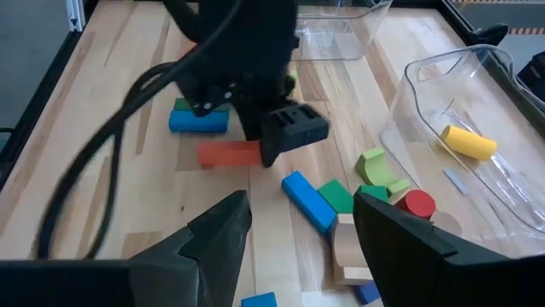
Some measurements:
The yellow block at (466,141) is located 351 mm from the end effector's fingertips.
The gap from the gripper tips to the orange block at (237,153) is around 233 mm.
